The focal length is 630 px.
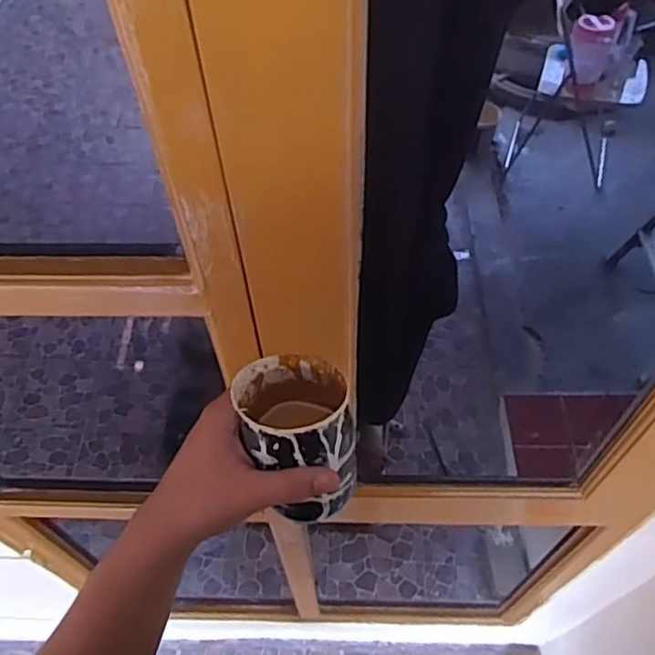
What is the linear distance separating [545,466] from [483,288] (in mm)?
823

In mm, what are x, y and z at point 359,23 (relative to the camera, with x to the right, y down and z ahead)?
(16, -152, 316)

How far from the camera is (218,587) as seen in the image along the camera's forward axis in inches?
73.41

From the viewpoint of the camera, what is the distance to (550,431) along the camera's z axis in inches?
82.23

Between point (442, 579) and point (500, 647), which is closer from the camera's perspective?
point (500, 647)

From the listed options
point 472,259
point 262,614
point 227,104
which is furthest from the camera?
point 472,259

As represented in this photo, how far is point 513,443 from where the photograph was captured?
80.56 inches

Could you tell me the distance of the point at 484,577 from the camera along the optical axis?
182.4 cm

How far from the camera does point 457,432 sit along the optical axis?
213.4cm

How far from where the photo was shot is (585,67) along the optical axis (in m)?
2.477

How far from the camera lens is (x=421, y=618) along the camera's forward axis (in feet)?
4.899

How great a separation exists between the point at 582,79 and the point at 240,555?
216.7 cm

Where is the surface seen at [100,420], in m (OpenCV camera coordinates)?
(-0.812, 0.332, 2.261)

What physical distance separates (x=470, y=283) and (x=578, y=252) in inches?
17.08

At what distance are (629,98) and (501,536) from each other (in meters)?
1.816

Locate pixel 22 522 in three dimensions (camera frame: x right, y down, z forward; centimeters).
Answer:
(-49.5, 31.6, 102.4)

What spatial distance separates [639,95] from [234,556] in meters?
2.294

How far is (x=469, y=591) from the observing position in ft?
5.953

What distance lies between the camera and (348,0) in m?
0.300

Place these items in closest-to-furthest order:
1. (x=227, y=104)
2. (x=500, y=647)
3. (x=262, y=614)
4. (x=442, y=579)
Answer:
(x=227, y=104)
(x=262, y=614)
(x=500, y=647)
(x=442, y=579)

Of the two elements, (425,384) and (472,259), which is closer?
(425,384)

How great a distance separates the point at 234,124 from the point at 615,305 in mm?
2253
